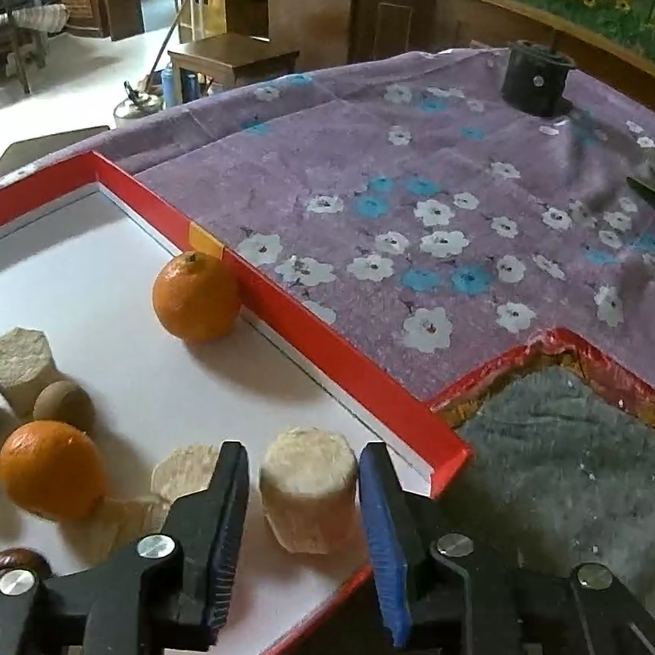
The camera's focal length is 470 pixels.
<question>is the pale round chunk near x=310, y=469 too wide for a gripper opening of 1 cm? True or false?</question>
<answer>true</answer>
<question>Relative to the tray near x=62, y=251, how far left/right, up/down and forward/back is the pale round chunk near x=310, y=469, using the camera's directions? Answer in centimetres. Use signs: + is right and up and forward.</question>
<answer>(12.7, -7.8, -11.4)</answer>
